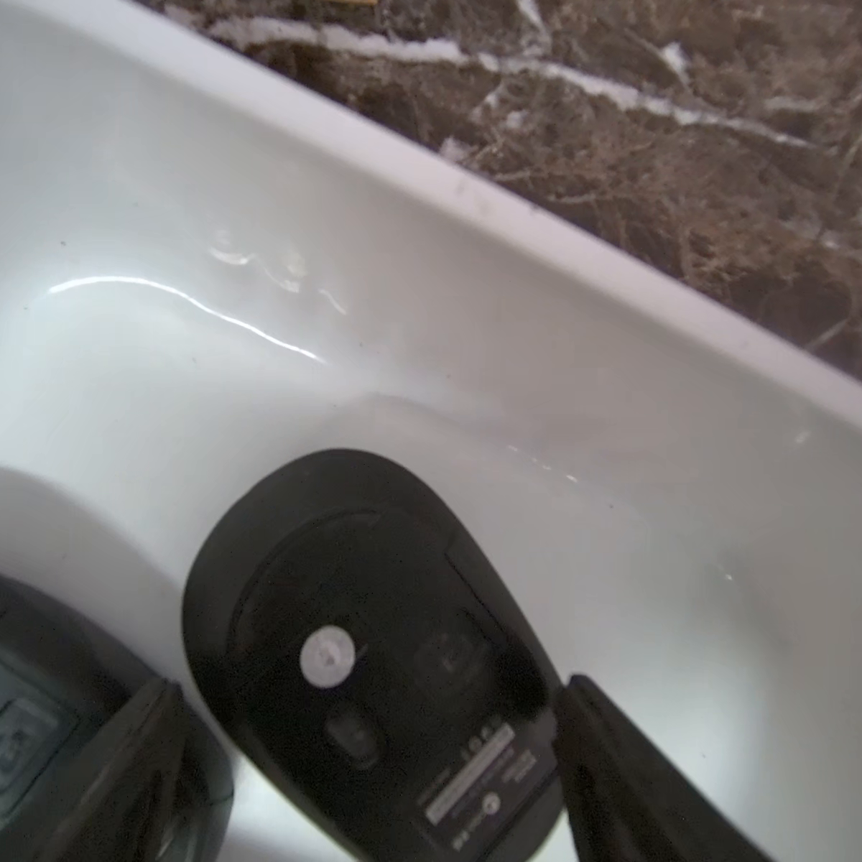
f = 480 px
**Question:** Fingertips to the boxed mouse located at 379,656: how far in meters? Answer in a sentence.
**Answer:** Measured from the fingertips, the boxed mouse located at 379,656 is 0.01 m away.

